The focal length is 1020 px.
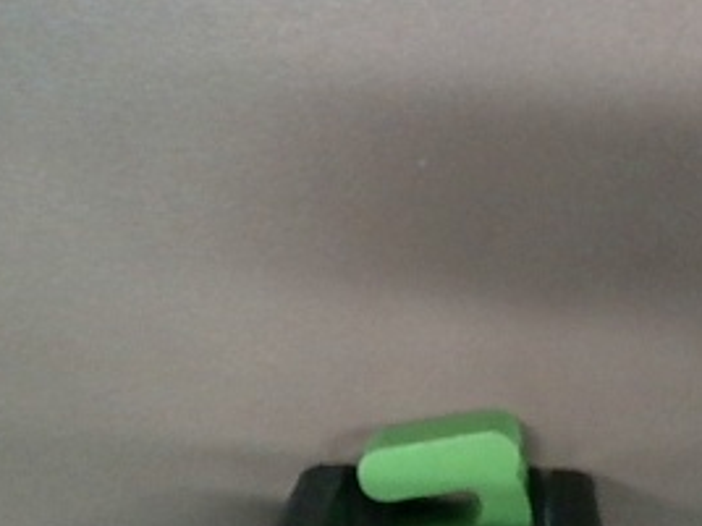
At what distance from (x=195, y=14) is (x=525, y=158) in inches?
2.01

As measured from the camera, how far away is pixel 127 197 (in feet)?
0.510

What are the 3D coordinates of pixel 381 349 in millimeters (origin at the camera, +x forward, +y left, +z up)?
(156, -5, -13)

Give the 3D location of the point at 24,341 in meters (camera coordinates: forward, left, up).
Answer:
(0.165, 0.049, -0.011)

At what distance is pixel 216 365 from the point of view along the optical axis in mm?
161

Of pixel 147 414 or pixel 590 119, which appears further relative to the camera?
pixel 147 414

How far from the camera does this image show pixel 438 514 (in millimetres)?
156

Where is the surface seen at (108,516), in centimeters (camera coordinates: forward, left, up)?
(17.1, 3.7, -3.9)

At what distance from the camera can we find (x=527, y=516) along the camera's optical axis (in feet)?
0.495

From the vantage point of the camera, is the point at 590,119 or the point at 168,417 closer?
the point at 590,119

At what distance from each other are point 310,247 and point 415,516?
4.4cm

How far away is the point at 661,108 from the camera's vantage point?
0.138m

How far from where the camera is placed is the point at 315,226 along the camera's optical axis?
0.498 ft

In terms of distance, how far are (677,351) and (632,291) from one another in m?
0.012

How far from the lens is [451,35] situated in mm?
140

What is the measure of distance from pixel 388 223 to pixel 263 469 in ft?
0.146

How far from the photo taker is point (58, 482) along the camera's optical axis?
17.1 cm

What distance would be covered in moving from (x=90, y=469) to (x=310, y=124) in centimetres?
6.6

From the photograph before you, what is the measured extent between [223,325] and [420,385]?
3.1cm

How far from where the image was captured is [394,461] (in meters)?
0.152
